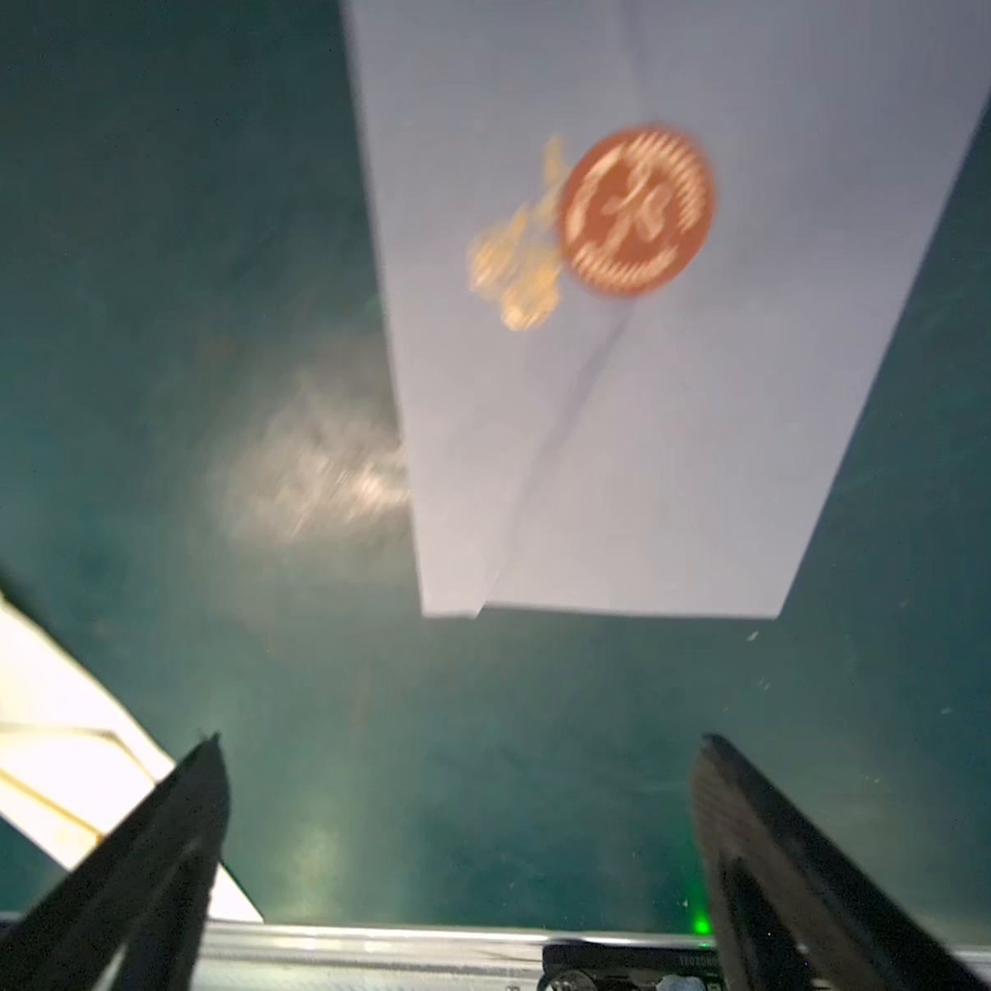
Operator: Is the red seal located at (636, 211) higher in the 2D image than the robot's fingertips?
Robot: Yes.
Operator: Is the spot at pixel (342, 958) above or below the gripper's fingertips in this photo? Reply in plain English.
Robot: The spot at pixel (342, 958) appears below the gripper's fingertips in the photo.
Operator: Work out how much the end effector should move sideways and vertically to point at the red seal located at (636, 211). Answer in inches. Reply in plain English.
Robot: That's 1.4 inches to the right and 3.1 inches up.
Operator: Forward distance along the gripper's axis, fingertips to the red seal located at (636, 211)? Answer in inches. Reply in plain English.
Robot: Something like 2.3 inches.
